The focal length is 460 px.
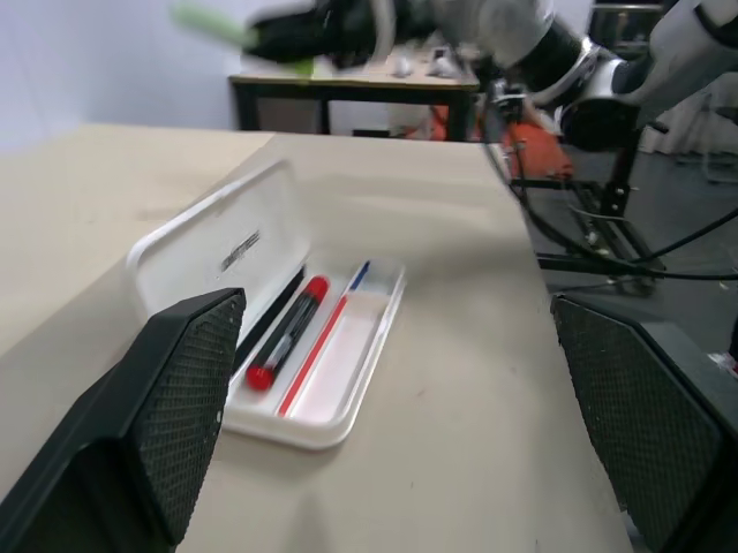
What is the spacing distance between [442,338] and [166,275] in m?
0.177

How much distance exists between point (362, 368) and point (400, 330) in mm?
59

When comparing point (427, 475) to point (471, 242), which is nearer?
point (427, 475)

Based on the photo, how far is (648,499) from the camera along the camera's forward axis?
0.068 metres

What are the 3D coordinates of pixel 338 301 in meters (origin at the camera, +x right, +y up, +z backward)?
(-0.022, -0.017, -0.335)

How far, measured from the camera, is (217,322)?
0.087m

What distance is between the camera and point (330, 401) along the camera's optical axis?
0.832ft

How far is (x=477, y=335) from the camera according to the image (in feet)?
1.017

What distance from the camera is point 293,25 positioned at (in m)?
0.315

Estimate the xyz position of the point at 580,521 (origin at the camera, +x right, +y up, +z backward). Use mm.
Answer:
(93, -108, -198)

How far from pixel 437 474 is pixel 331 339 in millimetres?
115

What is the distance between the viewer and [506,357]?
0.958 feet

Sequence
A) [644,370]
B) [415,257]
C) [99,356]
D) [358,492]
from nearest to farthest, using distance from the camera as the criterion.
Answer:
[644,370], [358,492], [99,356], [415,257]

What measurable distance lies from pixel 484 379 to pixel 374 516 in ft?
0.361

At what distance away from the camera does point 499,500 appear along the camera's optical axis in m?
0.207

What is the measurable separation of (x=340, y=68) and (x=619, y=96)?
0.225 metres

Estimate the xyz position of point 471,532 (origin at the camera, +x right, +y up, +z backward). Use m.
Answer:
(0.044, -0.110, -0.193)

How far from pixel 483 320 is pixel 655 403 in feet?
0.852

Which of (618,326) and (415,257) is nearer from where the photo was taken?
(618,326)

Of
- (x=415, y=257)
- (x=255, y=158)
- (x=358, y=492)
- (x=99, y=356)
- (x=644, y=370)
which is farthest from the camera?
(x=255, y=158)

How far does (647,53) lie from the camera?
35.5 cm

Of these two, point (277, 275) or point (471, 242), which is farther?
point (471, 242)

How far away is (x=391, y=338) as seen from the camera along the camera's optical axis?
0.307m
